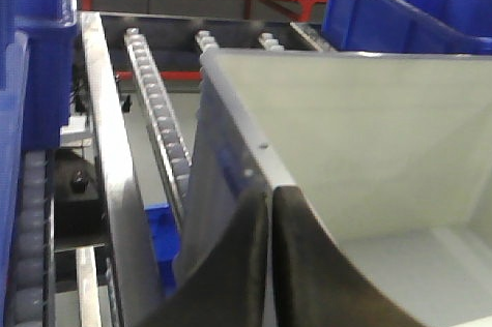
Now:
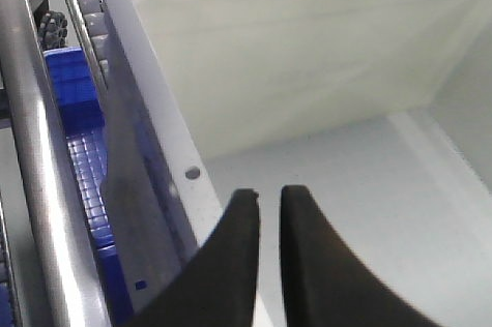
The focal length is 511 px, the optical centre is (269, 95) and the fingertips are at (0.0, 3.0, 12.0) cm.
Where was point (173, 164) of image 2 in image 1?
[250, 142]
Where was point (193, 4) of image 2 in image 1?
[260, 86]
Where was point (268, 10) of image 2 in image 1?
[315, 98]
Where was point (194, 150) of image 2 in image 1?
[264, 137]
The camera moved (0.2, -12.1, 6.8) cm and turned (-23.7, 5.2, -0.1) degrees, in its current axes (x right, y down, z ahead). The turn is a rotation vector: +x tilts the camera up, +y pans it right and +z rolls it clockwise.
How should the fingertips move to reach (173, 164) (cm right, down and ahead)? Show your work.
Match in image 1: (250, 142)
Lens distortion: small
With the camera's turn undone = (250, 142) rotated by (23.7, -5.2, 0.1) degrees = (201, -76)
Parallax in y = -76 − 164 = -240 px
Pixels from centre = -76 − 95 = -171 px
Depth = (focal length × move down − pixels from centre × move ahead) / parallax = (511 × (-12.1) − (-171) × 6.8) / (-240) = (-6183.1 − (-1162.8)) / (-240) = -5020.3 / (-240) = 20.9 cm
Right of the camera = (x − centre x) × depth / focal length = (173 − 269) × 20.9 / 511 = -3.9 cm
Down from the camera = (y − centre y) × depth / focal length = (164 − 95) × 20.9 / 511 = 2.8 cm
Offset = (right, down, depth) − fingertips = (-3.9, 2.8, 20.9) − (0.0, 3.0, 12.0) = (-3.9, -0.2, 8.9) cm
Between the fingers? no
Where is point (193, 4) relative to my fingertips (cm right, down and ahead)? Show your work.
Match in image 1: (260, 86)
Lens distortion: small
With the camera's turn undone = (260, 86) rotated by (23.7, -5.2, 0.1) degrees = (210, -141)
Parallax in y = -141 − 4 = -145 px
Pixels from centre = -141 − 95 = -236 px
Depth = (focal length × move down − pixels from centre × move ahead) / parallax = (511 × (-12.1) − (-236) × 6.8) / (-145) = (-6183.1 − (-1604.8)) / (-145) = -4578.3 / (-145) = 31.6 cm
Right of the camera = (x − centre x) × depth / focal length = (193 − 269) × 31.6 / 511 = -4.7 cm
Down from the camera = (y − centre y) × depth / focal length = (4 − 95) × 31.6 / 511 = -5.6 cm
Offset = (right, down, depth) − fingertips = (-4.7, -5.6, 31.6) − (0.0, 3.0, 12.0) = (-4.7, -8.6, 19.6) cm
Between the fingers? no
